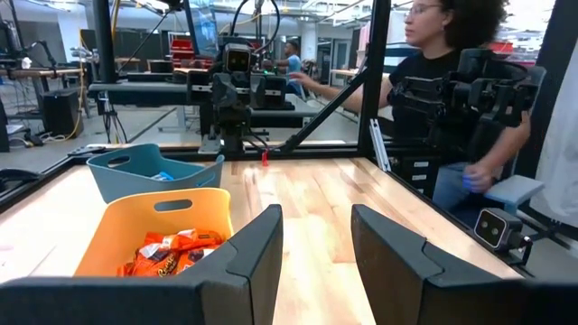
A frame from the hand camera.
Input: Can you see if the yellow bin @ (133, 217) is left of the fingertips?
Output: yes
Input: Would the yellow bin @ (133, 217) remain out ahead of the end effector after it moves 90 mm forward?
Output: yes
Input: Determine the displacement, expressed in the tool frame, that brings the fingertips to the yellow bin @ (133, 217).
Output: 209 mm to the left; 129 mm down; 222 mm forward
